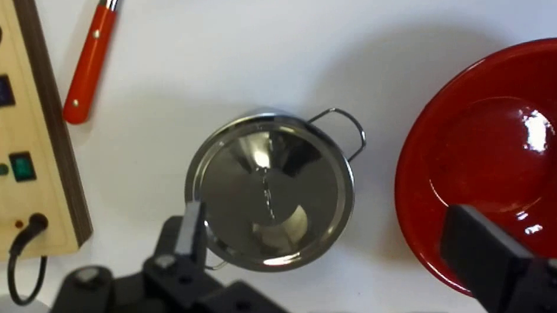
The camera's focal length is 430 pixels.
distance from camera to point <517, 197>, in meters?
Close to 0.326 m.
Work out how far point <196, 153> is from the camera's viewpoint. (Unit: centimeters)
Roughly 25.7 cm from the viewpoint.
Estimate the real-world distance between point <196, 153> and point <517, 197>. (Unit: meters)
0.233 m
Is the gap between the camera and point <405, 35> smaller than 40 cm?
Yes
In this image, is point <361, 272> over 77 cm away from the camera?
No
